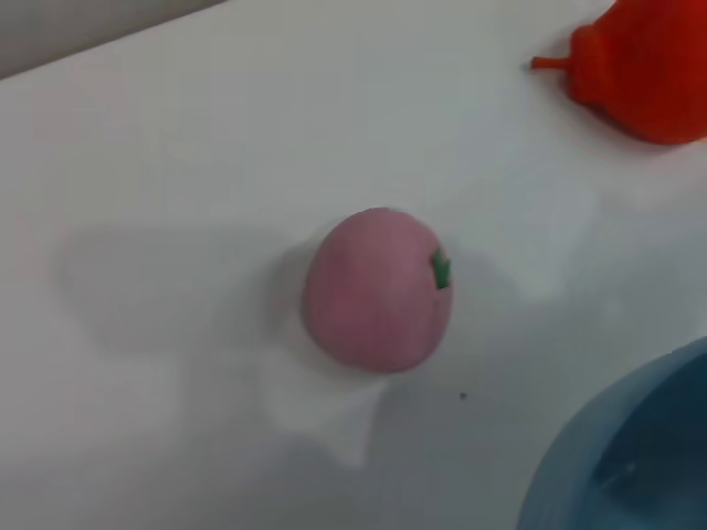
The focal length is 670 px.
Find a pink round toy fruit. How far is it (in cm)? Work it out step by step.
Position in the image: (377, 303)
Edge pixels: (360, 367), (399, 212)
Apparent size = sqrt((399 - 360)**2 + (367 - 212)**2) = 160 px
True size ~ 6.0 cm
Depth = focal length * true size / apparent size = 670 * 6.0 / 160 = 25.1 cm
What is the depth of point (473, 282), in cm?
30.0
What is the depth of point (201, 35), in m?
0.327
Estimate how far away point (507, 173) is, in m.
0.327
